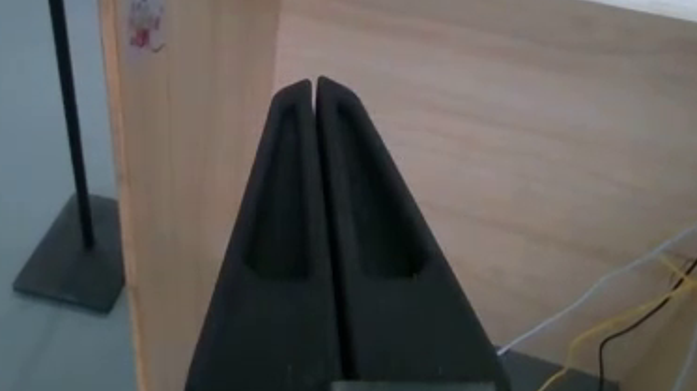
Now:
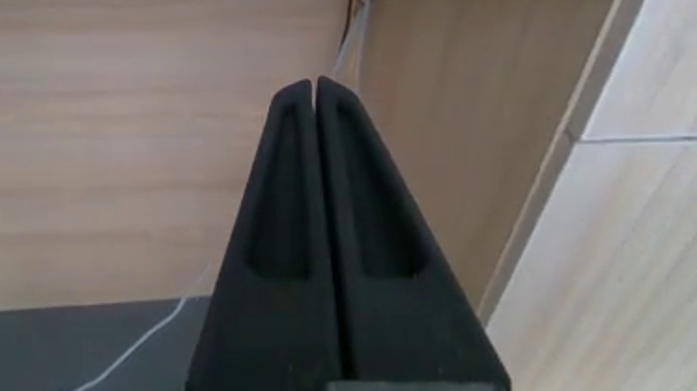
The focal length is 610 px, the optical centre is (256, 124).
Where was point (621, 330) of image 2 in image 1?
out of view
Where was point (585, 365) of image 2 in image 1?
out of view
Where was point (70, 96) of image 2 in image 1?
[454, 123]
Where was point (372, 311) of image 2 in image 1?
on the gripper
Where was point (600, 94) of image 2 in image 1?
out of view
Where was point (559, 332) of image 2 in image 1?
out of view
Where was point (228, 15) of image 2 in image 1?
[658, 80]
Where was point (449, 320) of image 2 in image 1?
on the gripper
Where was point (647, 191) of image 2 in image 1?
out of view
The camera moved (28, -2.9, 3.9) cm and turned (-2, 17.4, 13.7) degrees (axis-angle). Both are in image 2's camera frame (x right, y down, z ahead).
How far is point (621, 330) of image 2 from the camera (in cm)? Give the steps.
In image 1: out of view, so can't triangulate
Depth by eye ≈ 60.8 cm
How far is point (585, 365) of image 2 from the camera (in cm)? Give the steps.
In image 1: out of view, so can't triangulate
Depth by eye ≈ 64.2 cm
